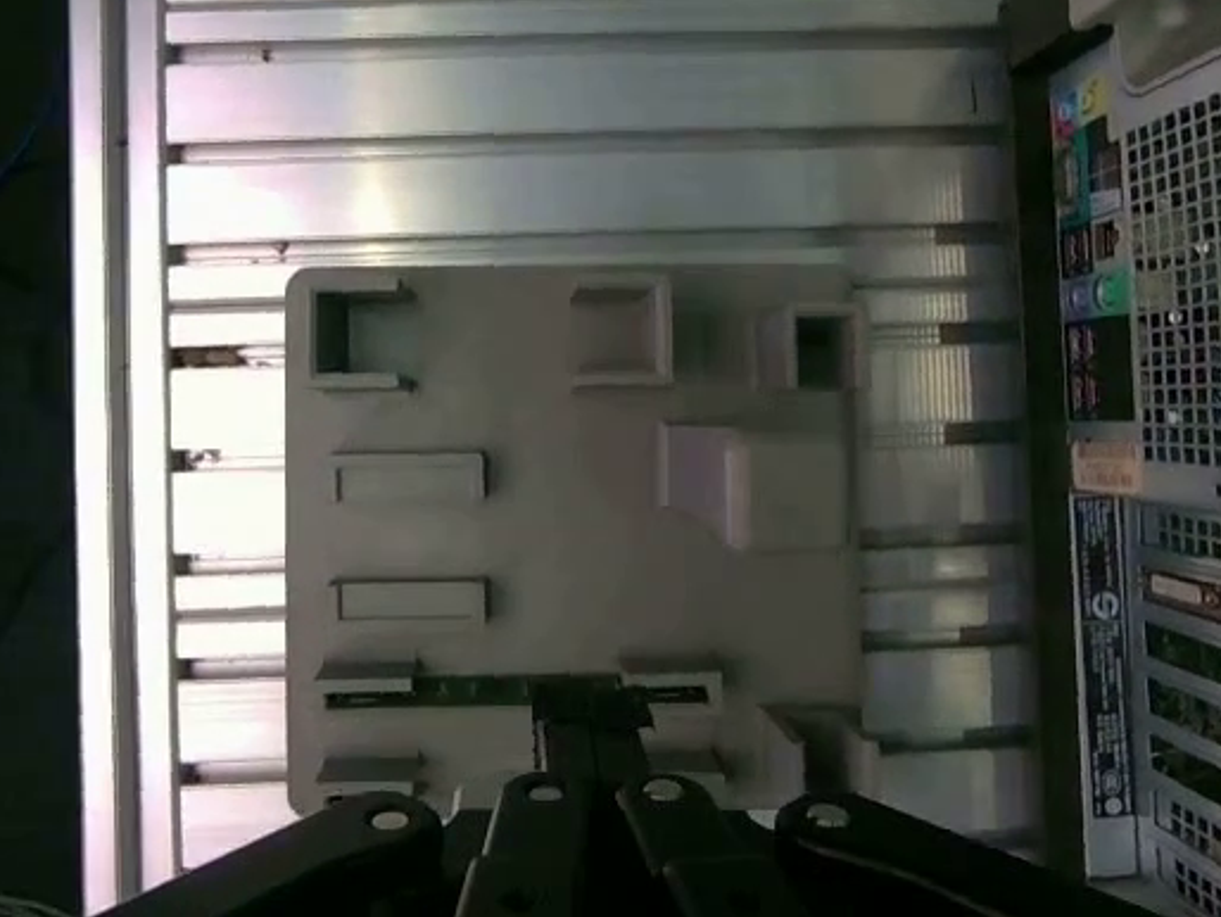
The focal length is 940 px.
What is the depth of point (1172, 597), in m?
0.319
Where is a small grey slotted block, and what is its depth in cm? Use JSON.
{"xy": [766, 490], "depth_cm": 22.0}
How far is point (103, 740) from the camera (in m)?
0.354
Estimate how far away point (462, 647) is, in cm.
35.2
